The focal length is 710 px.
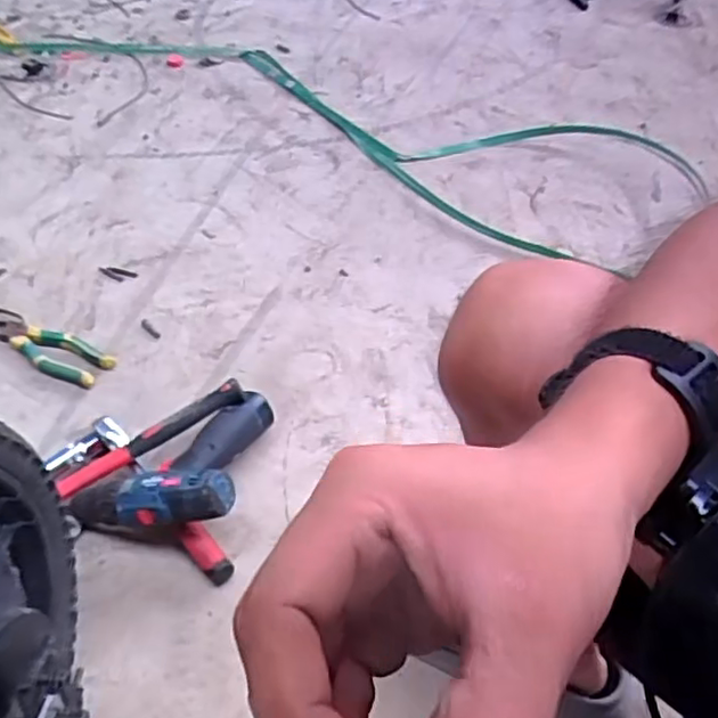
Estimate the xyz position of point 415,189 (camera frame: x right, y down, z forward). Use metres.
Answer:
(0.097, -0.290, 1.197)

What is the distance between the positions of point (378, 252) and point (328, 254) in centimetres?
7.7

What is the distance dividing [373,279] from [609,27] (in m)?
1.128

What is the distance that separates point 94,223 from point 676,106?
1.138 meters

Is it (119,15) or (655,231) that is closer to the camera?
(655,231)

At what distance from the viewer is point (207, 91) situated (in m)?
1.416

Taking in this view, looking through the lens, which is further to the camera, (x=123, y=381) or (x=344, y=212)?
(x=344, y=212)

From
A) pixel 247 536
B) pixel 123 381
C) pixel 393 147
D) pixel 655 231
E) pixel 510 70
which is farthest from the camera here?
pixel 510 70

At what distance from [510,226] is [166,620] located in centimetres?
75.0

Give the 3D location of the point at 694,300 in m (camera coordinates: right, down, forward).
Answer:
(0.132, -0.023, 0.274)

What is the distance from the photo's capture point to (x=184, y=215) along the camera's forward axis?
1.136 m

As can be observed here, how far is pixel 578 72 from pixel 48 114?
3.621 ft

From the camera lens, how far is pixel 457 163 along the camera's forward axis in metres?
1.252

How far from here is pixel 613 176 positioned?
1218 millimetres

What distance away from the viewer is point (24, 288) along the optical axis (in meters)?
1.012

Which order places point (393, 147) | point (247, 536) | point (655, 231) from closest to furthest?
point (247, 536) → point (655, 231) → point (393, 147)

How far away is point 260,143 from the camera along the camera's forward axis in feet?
4.174

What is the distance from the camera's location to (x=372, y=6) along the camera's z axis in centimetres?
177.3

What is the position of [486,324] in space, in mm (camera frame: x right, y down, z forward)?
(63, -18, 351)

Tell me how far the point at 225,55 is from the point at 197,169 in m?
0.446

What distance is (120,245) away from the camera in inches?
42.51

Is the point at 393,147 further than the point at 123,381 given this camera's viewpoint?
Yes

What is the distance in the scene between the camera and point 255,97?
140.1cm
